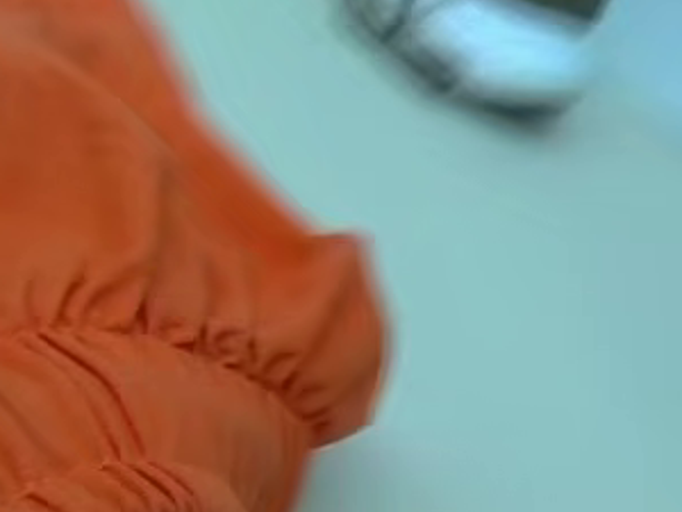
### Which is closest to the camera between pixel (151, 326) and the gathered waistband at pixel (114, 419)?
It's the gathered waistband at pixel (114, 419).

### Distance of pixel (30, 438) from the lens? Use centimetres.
Its depth is about 7cm.

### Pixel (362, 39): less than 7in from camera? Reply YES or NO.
NO

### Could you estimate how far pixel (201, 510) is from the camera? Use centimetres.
Estimated at 8cm.

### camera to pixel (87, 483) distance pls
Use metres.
Pixel (87, 483) sits about 0.07m away.

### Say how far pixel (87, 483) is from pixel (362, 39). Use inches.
Straight line: 12in.

